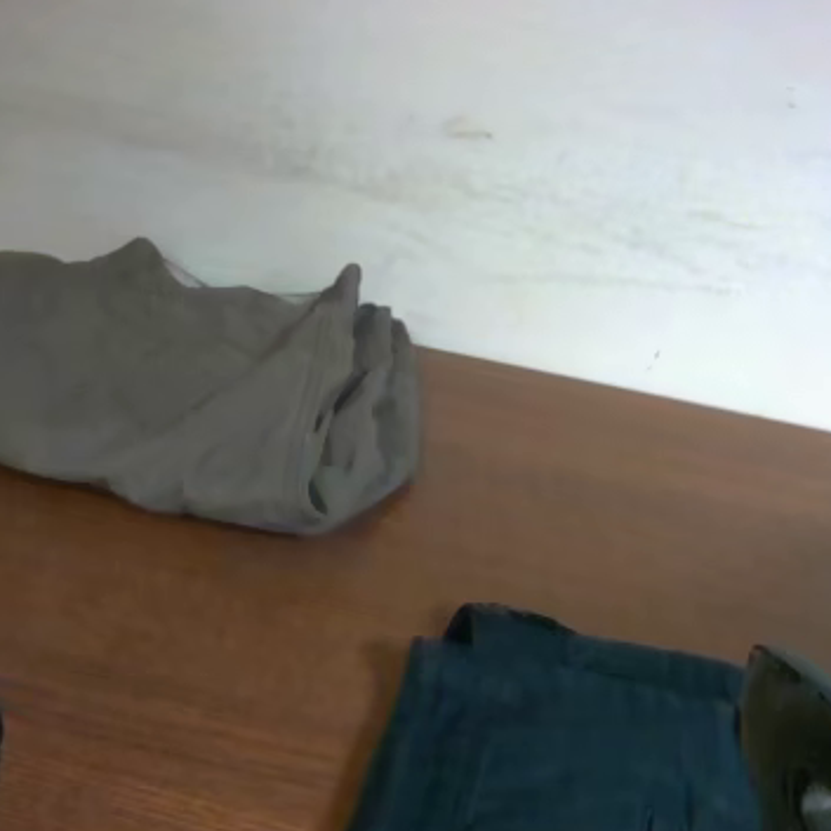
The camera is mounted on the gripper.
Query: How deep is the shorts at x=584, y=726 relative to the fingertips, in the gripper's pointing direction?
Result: Approx. 5.8 in
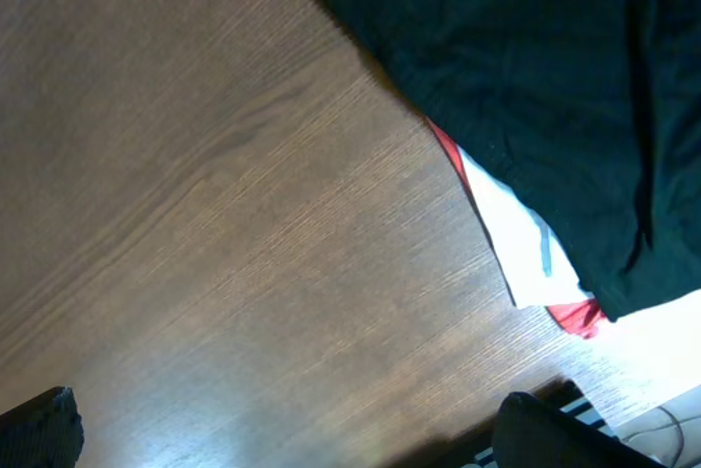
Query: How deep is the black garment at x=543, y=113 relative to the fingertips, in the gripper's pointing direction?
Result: Approx. 9.2 in
